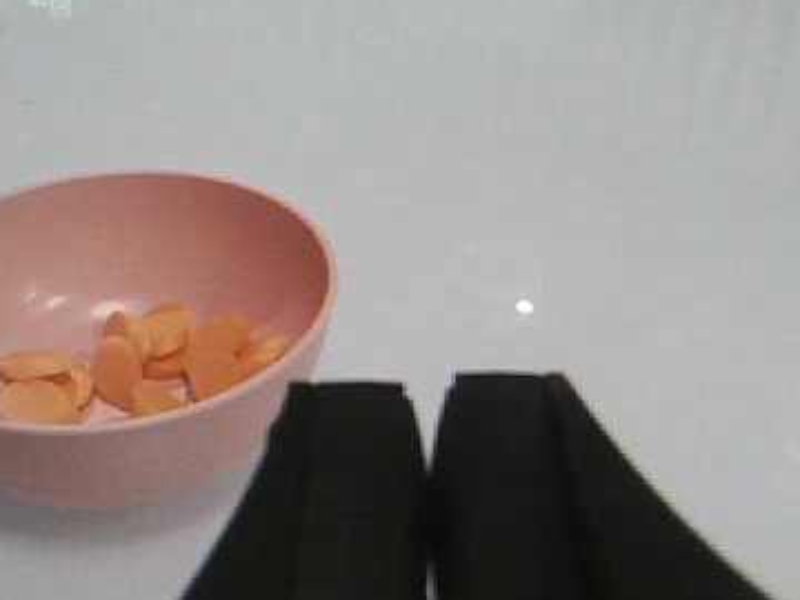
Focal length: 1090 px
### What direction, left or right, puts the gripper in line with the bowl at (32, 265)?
left

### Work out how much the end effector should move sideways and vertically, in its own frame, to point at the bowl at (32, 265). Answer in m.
left: 0.13 m, down: 0.09 m

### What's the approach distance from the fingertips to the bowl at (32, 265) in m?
around 0.24 m

